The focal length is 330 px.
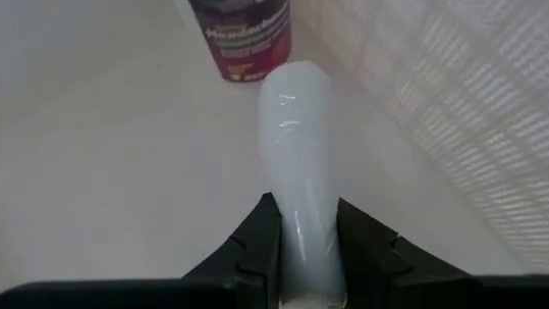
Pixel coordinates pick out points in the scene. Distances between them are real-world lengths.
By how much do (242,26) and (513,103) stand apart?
0.406 ft

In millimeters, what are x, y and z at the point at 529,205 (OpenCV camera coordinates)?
(119, 24, 152)

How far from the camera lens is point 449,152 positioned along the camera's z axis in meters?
0.179

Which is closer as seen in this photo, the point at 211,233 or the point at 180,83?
the point at 211,233

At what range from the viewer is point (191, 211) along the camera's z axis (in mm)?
200

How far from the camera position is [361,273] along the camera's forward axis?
0.072 metres

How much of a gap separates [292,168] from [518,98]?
0.099 metres

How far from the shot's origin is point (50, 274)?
195 mm

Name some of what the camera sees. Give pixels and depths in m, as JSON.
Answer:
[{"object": "white-and-green tube", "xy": [295, 141], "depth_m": 0.094}, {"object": "pill bottle", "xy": [240, 12], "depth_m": 0.154}]

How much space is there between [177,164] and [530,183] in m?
0.186

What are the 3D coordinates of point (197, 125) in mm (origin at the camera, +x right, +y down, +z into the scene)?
(-51, -19, 215)

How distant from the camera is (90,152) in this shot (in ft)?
0.705

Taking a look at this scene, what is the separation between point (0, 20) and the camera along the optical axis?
0.174 meters

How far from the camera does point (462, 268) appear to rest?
0.181 metres

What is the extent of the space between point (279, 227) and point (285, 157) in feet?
0.068

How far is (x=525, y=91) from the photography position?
122 mm

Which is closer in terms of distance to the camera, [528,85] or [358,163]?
[528,85]

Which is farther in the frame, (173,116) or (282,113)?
(173,116)
